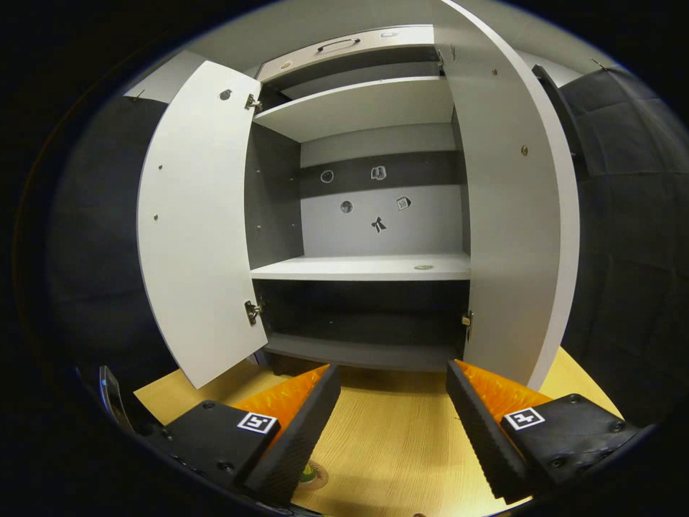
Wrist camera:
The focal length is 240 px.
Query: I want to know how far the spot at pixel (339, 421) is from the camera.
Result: 35.9 cm
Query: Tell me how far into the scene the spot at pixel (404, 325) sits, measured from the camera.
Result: 57.8 cm
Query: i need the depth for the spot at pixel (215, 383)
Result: 52.0 cm
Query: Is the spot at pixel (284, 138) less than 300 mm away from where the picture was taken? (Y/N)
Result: N
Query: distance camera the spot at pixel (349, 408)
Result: 39.9 cm
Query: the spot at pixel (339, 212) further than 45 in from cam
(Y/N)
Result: N
